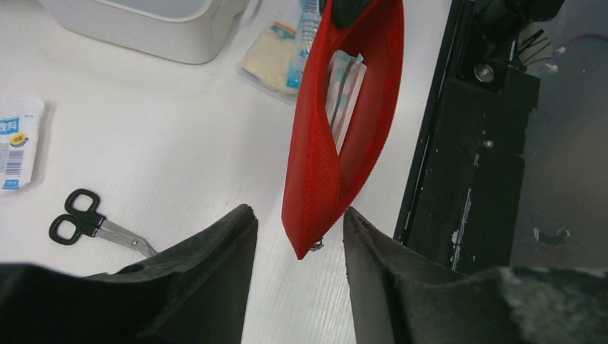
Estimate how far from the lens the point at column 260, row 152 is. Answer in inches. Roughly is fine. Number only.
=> 15
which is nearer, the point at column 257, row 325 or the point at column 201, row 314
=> point at column 201, row 314
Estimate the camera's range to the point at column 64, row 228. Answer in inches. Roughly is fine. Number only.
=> 13
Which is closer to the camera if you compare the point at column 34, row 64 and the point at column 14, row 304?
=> point at column 14, row 304
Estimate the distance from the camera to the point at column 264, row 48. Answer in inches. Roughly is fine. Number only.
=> 16
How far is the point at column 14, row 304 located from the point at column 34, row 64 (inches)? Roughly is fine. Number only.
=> 19
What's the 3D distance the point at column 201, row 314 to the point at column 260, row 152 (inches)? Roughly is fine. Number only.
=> 13
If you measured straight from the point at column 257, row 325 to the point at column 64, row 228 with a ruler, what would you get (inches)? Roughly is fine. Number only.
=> 9
